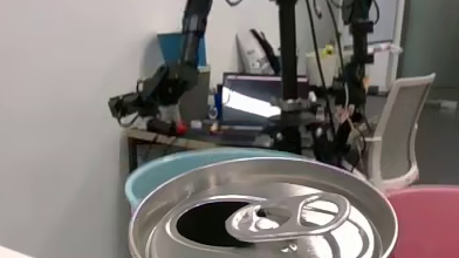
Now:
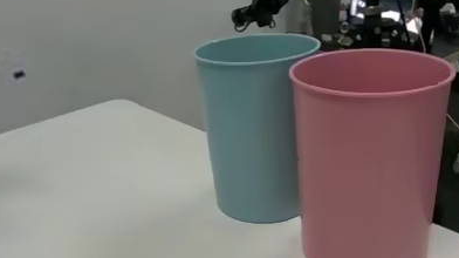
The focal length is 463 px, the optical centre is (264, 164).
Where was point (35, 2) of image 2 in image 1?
out of view
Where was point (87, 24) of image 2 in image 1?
out of view
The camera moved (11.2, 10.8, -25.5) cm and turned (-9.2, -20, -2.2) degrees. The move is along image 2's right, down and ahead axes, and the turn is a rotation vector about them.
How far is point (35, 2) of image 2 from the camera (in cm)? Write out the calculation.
Match in image 1: out of view, so can't triangulate
Depth ≈ 144.3 cm
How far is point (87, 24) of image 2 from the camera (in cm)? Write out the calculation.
Match in image 1: out of view, so can't triangulate
Depth ≈ 157.5 cm
